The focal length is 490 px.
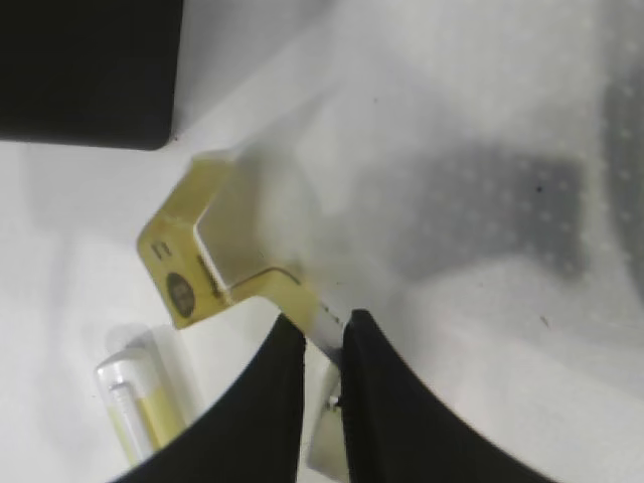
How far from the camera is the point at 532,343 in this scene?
13.6 centimetres

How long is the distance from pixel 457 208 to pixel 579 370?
0.055 m

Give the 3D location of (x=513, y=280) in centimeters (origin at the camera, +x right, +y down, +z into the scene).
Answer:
(5.2, 1.5, 13.5)

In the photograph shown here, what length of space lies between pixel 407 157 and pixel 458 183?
15mm

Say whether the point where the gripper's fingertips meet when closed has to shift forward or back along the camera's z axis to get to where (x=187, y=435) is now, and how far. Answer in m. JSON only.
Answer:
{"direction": "back", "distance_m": 0.051}

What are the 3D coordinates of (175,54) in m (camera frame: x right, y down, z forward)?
(-0.040, -0.045, 0.133)

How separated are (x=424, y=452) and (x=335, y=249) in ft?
0.255

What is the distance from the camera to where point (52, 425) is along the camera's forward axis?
15.4 cm

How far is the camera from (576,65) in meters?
0.126

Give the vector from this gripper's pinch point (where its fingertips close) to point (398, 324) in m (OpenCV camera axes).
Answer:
(0.022, 0.003, 0.018)

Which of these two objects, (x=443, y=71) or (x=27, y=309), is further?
(x=27, y=309)

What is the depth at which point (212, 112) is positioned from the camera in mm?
138

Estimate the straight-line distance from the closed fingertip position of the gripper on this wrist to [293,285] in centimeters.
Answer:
2.1

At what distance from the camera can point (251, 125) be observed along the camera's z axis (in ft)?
0.449

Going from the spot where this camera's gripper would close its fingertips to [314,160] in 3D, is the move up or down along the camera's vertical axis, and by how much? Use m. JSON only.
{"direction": "up", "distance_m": 0.043}

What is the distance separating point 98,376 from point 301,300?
62mm

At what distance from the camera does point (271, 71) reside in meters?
0.135

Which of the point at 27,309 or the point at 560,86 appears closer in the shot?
the point at 560,86

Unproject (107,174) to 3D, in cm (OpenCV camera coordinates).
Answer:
(-6.2, -1.4, 14.3)

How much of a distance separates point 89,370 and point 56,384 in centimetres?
1.2

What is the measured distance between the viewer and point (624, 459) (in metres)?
0.138

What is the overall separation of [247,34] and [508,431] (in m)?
0.132

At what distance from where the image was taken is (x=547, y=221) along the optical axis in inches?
5.19

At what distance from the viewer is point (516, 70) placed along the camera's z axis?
12.8 centimetres
